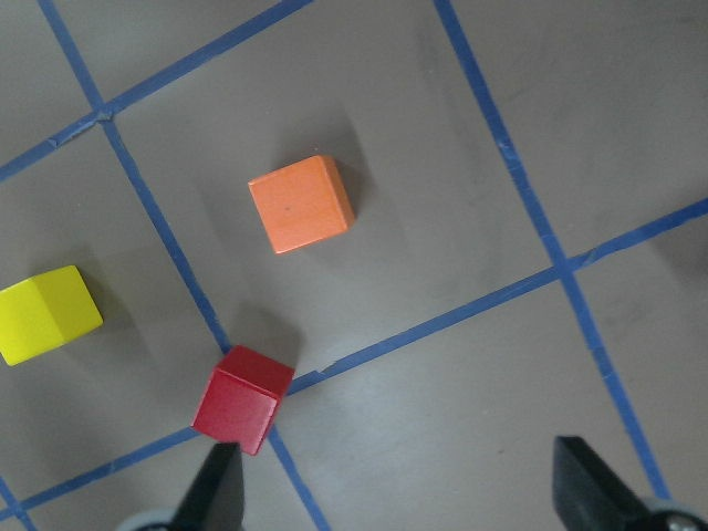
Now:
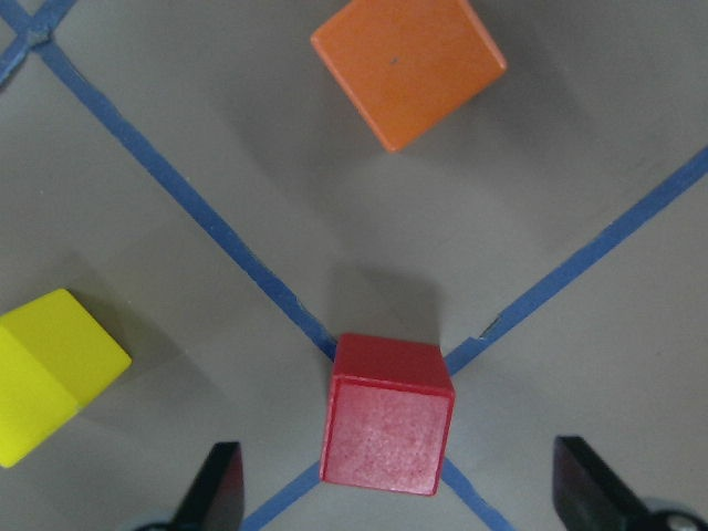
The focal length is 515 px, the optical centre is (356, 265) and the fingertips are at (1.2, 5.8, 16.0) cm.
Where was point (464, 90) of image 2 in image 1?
[321, 234]
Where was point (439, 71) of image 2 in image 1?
[310, 220]
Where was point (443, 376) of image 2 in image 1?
[280, 387]
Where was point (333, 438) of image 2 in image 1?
[204, 405]
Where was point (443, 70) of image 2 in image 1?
[311, 220]
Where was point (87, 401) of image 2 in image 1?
[69, 339]
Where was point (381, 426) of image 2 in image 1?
[234, 406]
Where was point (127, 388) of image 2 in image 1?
[95, 339]
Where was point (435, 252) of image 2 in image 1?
[306, 312]
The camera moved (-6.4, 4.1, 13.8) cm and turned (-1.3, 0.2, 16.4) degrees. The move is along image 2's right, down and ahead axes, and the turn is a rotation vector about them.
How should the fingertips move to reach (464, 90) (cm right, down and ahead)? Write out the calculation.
Same point in image 1: (321, 234)
Lens distortion: small
With the camera's turn undone = (321, 234) rotated by (1.3, -0.2, -16.4) degrees = (310, 234)
Parallax in x = 310 - 464 = -154 px
Pixels from centre = 310 - 356 = -46 px
Depth = (focal length * move right - pixels from centre * move ahead) / parallax = (515 * (-6.4) - (-46) * 13.8) / (-154) = (-3296 - (-634.8)) / (-154) = -2661.2 / (-154) = 17.3 cm
Right of the camera = (x - centre x) * depth / focal length = (464 - 356) * 17.3 / 515 = 3.6 cm
Down from the camera = (y - centre y) * depth / focal length = (90 - 265) * 17.3 / 515 = -5.9 cm
Offset = (right, down, depth) - fingertips = (3.6, -5.9, 17.3) - (1.2, 5.8, 16.0) = (2.4, -11.7, 1.3) cm
Between the fingers? no
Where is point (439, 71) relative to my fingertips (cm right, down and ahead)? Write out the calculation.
Same point in image 1: (310, 220)
Lens distortion: small
With the camera's turn undone = (310, 220) rotated by (1.3, -0.2, -16.4) degrees = (296, 223)
Parallax in y = 223 - 71 = 152 px
Pixels from centre = 223 - 265 = -42 px
Depth = (focal length * move down - pixels from centre * move ahead) / parallax = (515 * 4.1 - (-42) * 13.8) / 152 = (2111.5 - (-579.6)) / 152 = 2691.1 / 152 = 17.7 cm
Right of the camera = (x - centre x) * depth / focal length = (439 - 356) * 17.7 / 515 = 2.9 cm
Down from the camera = (y - centre y) * depth / focal length = (71 - 265) * 17.7 / 515 = -6.7 cm
Offset = (right, down, depth) - fingertips = (2.9, -6.7, 17.7) - (1.2, 5.8, 16.0) = (1.7, -12.5, 1.7) cm
Between the fingers? no
